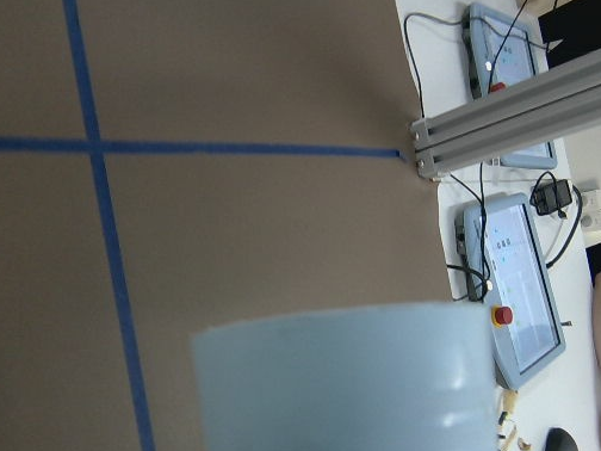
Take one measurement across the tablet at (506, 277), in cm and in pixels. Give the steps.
Real size ≈ 29.8 cm
Edges: (487, 200), (532, 375)
Size in pixels = √((532 − 487)² + (375 − 200)²) = 181 px
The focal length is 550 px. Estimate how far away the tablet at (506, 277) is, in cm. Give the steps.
Distance = focal length × real size ÷ size in pixels = 550 × 29.8 ÷ 181 = 90.6 cm
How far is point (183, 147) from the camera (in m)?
0.43
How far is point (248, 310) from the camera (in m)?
0.46
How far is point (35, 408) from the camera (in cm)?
33.8
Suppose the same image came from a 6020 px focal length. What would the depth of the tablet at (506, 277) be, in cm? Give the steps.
Distance = focal length × real size ÷ size in pixels = 6020 × 29.8 ÷ 181 = 991.1 cm
